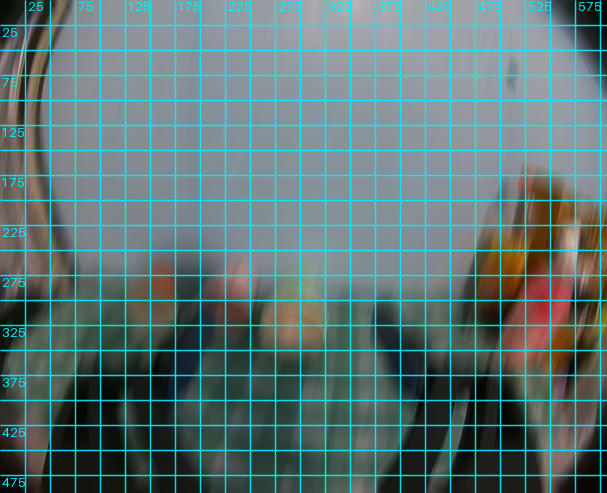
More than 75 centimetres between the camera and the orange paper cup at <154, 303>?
nope
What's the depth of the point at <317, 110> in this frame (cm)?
Depth: 29.3 centimetres.
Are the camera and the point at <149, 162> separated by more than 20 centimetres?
yep
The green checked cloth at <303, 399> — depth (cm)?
About 23.2 centimetres from the camera.
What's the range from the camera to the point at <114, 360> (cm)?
It's 23.8 centimetres away.
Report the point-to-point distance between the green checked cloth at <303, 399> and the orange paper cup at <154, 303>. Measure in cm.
I'd say 25.2 centimetres.
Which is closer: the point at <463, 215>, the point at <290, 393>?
The nearer one is the point at <290, 393>.
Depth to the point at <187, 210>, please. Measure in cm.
Maybe 37.3 centimetres.
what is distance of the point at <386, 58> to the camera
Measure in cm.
I'd say 24.2 centimetres.
